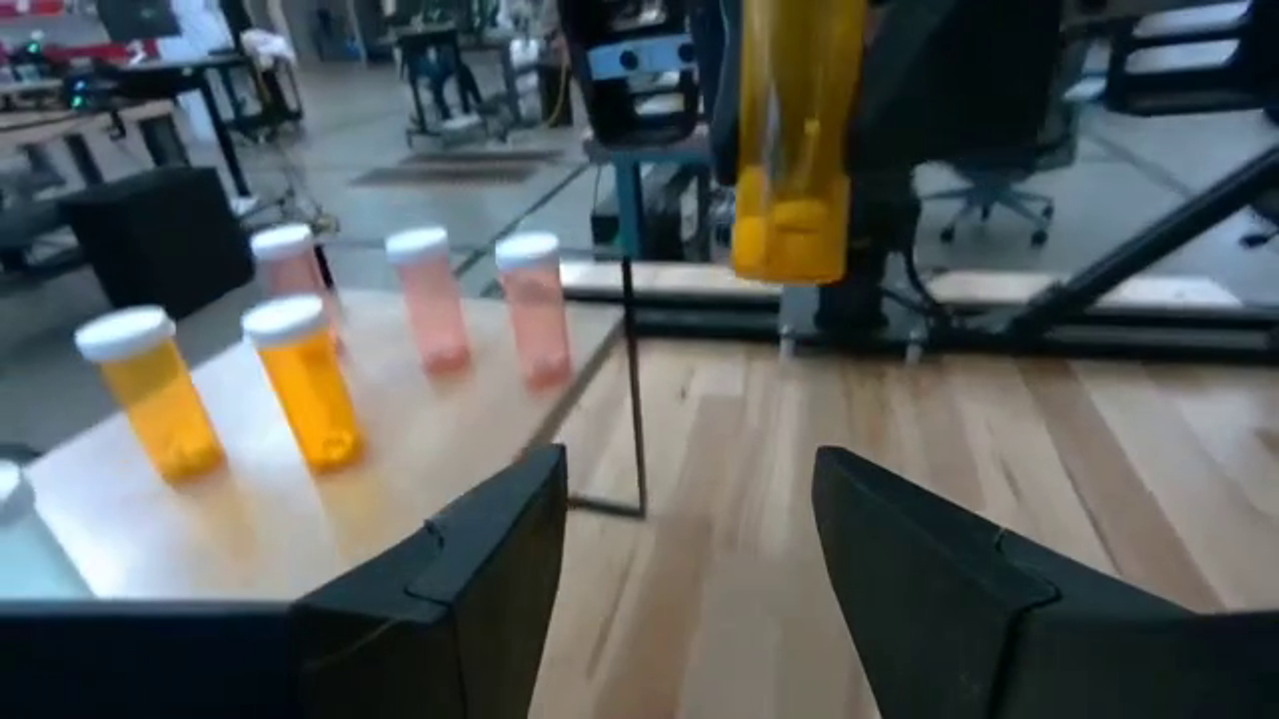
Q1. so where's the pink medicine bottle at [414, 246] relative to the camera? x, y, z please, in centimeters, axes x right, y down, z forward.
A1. (-10.1, -5.2, 28.5)

